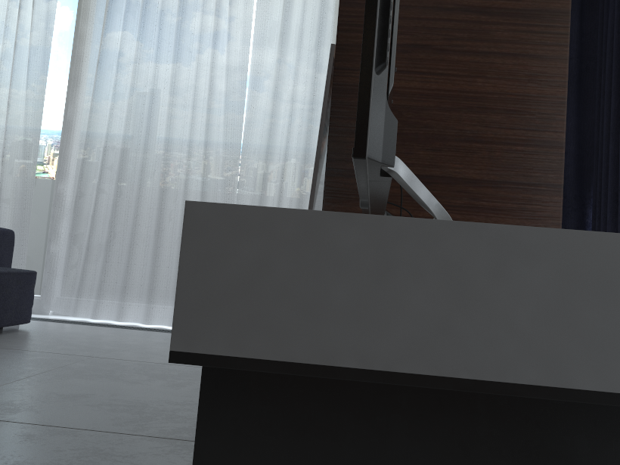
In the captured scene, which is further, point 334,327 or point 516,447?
point 516,447

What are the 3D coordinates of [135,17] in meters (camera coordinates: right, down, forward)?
(-1.10, -1.36, 4.18)

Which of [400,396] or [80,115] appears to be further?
[80,115]

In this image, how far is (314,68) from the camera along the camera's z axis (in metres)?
3.97

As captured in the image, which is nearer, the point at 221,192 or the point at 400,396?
the point at 400,396

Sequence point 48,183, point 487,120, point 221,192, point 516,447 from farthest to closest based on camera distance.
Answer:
point 48,183 → point 221,192 → point 487,120 → point 516,447

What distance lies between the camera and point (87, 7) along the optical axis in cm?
417

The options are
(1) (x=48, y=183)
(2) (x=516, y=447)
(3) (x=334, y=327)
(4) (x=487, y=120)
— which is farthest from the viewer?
(1) (x=48, y=183)

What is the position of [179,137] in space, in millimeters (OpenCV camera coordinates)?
(-800, -580, 4085)

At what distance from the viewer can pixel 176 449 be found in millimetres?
1543

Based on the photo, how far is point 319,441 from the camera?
99cm

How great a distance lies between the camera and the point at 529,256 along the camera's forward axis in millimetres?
803

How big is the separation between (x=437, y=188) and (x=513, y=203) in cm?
26

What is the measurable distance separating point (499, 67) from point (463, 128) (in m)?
0.25

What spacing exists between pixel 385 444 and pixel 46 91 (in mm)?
4006

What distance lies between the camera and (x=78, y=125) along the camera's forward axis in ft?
13.6

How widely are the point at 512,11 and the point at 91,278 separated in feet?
9.59

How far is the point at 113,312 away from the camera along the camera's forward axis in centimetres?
406

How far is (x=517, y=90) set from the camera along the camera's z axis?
2.22 m

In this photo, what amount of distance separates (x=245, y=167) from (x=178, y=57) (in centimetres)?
80

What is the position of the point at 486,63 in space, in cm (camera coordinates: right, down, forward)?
(60, -58, 224)

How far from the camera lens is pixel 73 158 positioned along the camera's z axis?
4.14 meters

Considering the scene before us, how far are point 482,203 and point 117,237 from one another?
8.33 feet
